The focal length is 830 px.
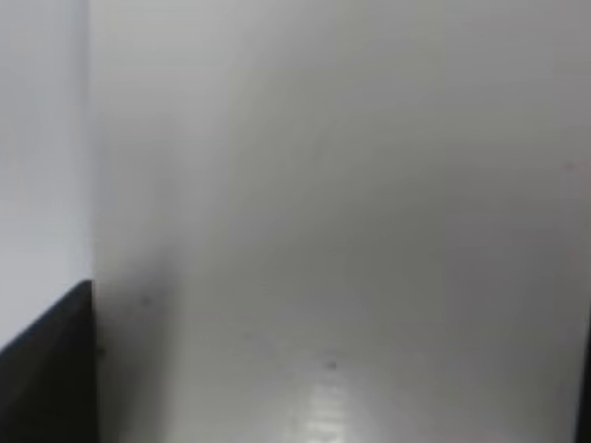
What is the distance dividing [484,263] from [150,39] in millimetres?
45

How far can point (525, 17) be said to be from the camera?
8.7cm

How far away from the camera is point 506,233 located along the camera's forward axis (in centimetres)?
9.4

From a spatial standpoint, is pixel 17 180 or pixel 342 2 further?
pixel 17 180

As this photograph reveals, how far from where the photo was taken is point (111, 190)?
9.8 centimetres

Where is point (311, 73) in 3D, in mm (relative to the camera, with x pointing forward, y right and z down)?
(91, 2, -16)

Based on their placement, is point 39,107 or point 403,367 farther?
point 39,107

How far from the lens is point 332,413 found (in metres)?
0.10

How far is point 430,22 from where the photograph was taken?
0.09m

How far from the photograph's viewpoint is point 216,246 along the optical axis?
98 millimetres

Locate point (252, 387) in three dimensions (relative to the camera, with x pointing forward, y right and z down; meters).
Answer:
(0.103, -0.005, 0.020)

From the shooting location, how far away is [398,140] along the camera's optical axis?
0.09 meters

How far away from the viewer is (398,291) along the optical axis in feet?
0.32

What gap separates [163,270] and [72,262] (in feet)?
0.17

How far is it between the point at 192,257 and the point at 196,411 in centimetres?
2.0

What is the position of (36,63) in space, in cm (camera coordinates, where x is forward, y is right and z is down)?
(13.3, -4.1, -2.5)

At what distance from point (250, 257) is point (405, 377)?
0.92 inches

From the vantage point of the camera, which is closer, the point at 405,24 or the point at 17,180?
the point at 405,24

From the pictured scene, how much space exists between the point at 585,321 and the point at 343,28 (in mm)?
45

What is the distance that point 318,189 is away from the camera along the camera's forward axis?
95mm

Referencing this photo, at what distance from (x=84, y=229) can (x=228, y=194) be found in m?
0.05
